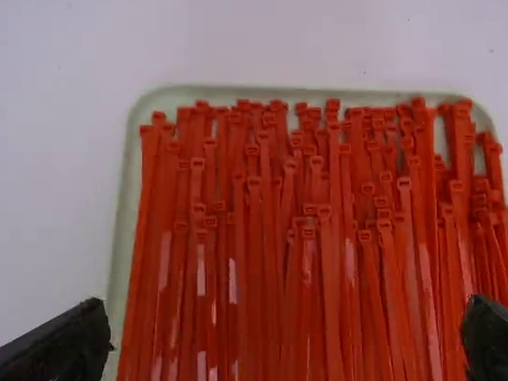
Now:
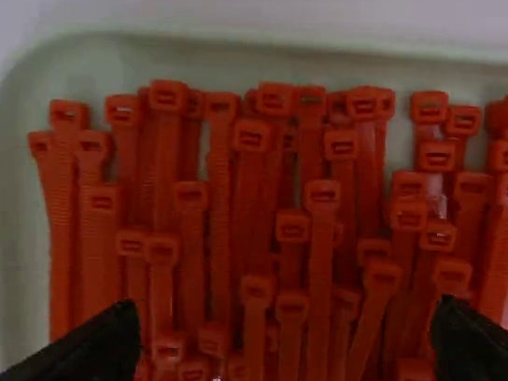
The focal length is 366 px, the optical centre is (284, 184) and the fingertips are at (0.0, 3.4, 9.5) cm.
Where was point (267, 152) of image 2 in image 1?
[241, 125]
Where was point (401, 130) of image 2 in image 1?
[293, 118]
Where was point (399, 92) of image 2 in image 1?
[291, 104]
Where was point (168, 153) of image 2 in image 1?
[200, 129]
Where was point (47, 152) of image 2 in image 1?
[148, 132]
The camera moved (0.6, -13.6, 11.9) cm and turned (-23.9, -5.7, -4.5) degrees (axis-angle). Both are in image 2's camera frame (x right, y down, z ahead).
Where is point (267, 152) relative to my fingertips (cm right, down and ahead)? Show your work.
Same point in image 1: (241, 125)
Lens distortion: small
Corrected for the turn = (241, 125) rotated by (23.9, 5.7, 4.5) degrees = (286, -56)
Shift in y = -56 - 152 = -208 px
Pixels from centre = -56 - 184 = -240 px
Depth = (focal length × move down - pixels from centre × move ahead) / shift = (366 × (-13.6) - (-240) × 11.9) / (-208) = (-4977.6 - (-2856)) / (-208) = -2121.6 / (-208) = 10.2 cm
Right of the camera = (x - centre x) × depth / focal length = (267 - 284) × 10.2 / 366 = -0.5 cm
Down from the camera = (y - centre y) × depth / focal length = (152 - 184) × 10.2 / 366 = -0.9 cm
Offset = (right, down, depth) - fingertips = (-0.5, -0.9, 10.2) - (0.0, 3.4, 9.5) = (-0.5, -4.3, 0.7) cm
Between the fingers? no
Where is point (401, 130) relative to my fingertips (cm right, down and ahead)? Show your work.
Same point in image 1: (293, 118)
Lens distortion: small
Corrected for the turn = (293, 118) rotated by (23.9, 5.7, 4.5) degrees = (348, -63)
Shift in y = -63 - 130 = -193 px
Pixels from centre = -63 - 184 = -247 px
Depth = (focal length × move down - pixels from centre × move ahead) / shift = (366 × (-13.6) - (-247) × 11.9) / (-193) = (-4977.6 - (-2939.3)) / (-193) = -2038.3 / (-193) = 10.6 cm
Right of the camera = (x - centre x) × depth / focal length = (401 - 284) × 10.6 / 366 = 3.4 cm
Down from the camera = (y - centre y) × depth / focal length = (130 - 184) × 10.6 / 366 = -1.6 cm
Offset = (right, down, depth) - fingertips = (3.4, -1.6, 10.6) - (0.0, 3.4, 9.5) = (3.4, -5.0, 1.1) cm
Between the fingers? no
